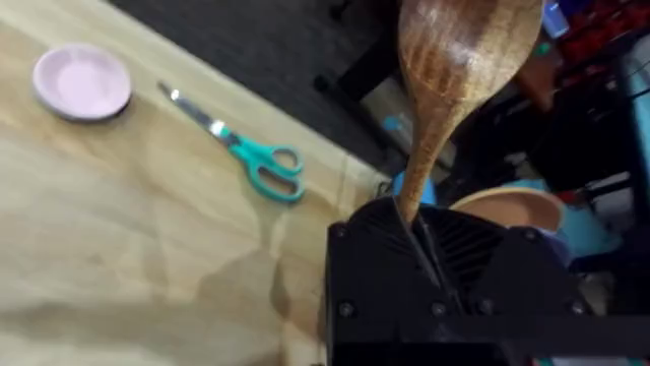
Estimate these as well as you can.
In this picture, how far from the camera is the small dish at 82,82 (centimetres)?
37.7 cm.
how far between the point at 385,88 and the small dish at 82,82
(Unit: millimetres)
1800 mm.
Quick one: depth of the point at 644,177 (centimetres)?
136.6 cm.
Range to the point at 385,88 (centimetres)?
202.3 cm.
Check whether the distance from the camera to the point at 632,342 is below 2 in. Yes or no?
No.
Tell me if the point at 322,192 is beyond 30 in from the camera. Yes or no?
No.
